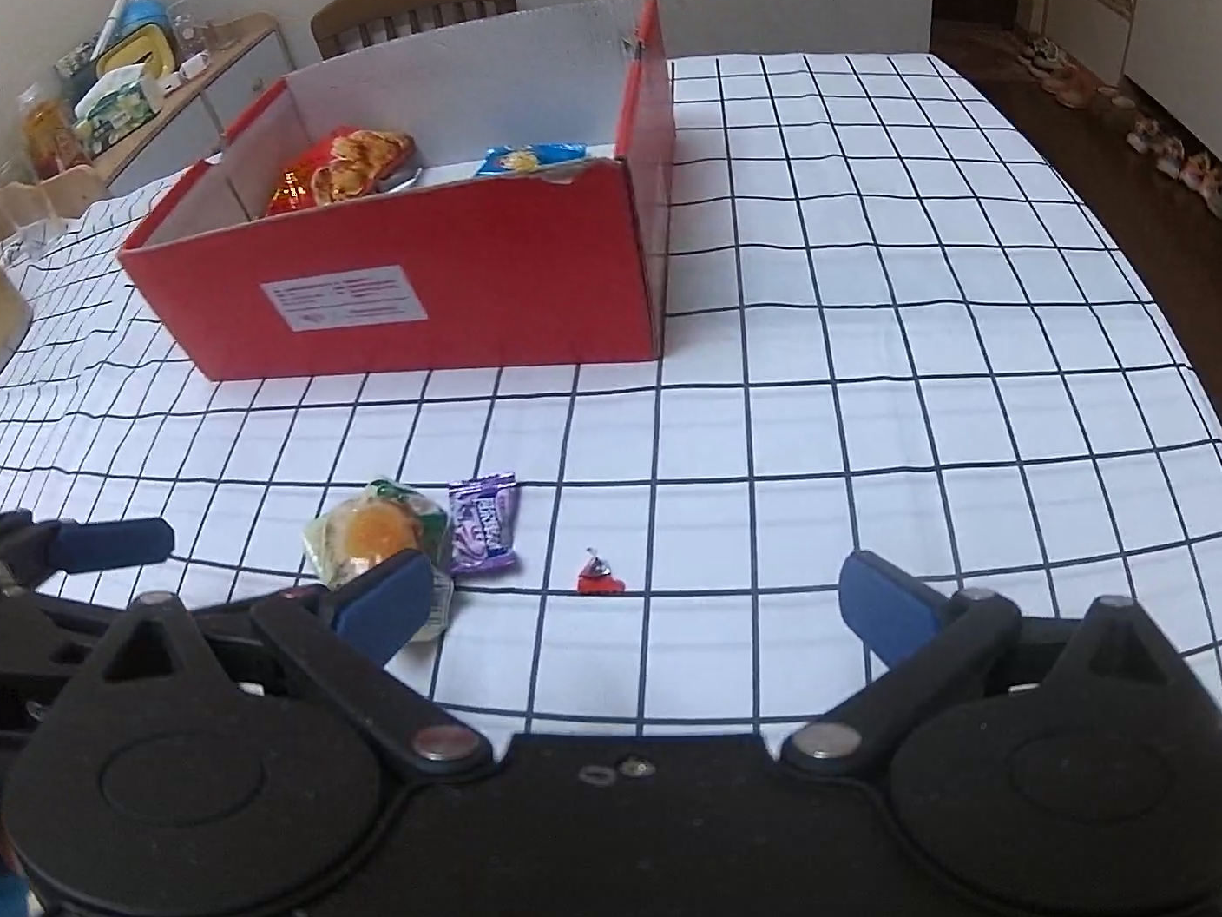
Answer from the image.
Quick one: the purple wrapped candy seen at (480, 524) wider than 0.04 m? Answer yes or no. -> no
Assuming the red cardboard box seen at (443, 273) stays put, should the purple wrapped candy seen at (480, 524) be carried down or up in the picture to reach it? -> up
If someone slid the red cardboard box seen at (443, 273) over to the small red candy seen at (601, 578), would it travel up or down in the frame? -> down
